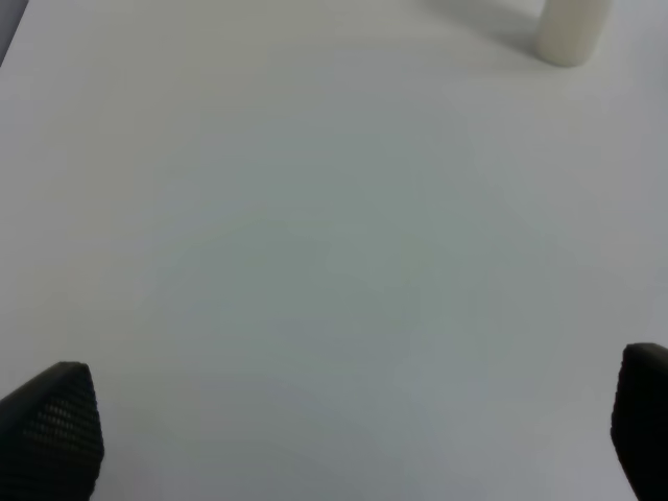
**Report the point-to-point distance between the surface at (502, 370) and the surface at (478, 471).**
Somewhere around 2.5 inches.

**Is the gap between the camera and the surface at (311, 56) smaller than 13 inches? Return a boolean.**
false

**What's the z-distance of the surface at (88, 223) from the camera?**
Maybe 16.8 inches.

